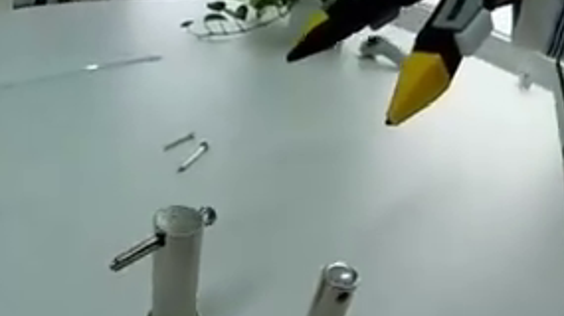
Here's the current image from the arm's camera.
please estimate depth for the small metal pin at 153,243 14.4 cm.
